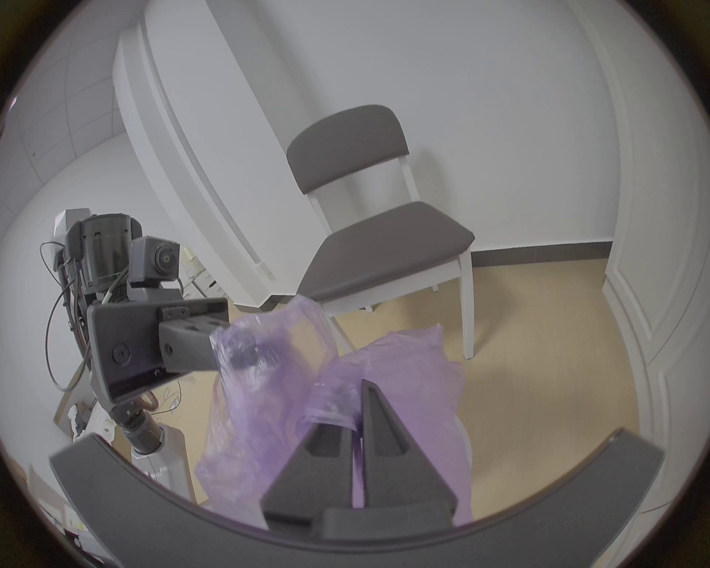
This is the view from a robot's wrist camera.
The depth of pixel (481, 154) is 54 centimetres.
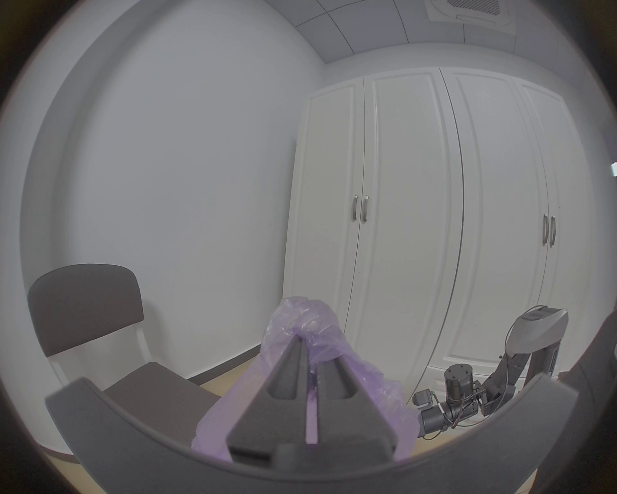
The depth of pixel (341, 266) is 74 centimetres.
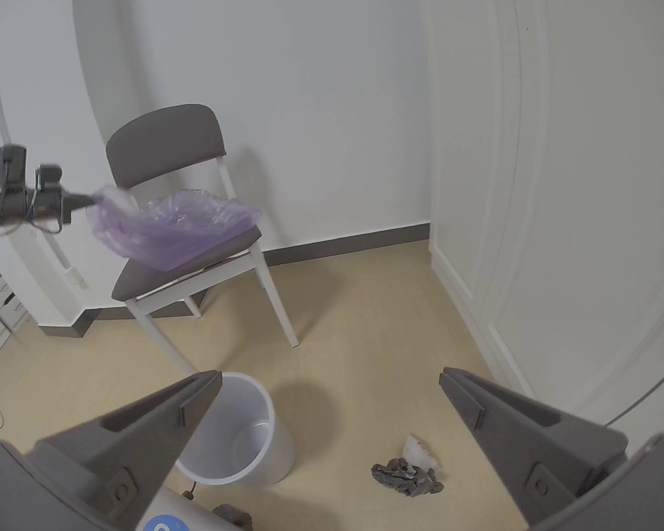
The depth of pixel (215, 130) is 66 centimetres.
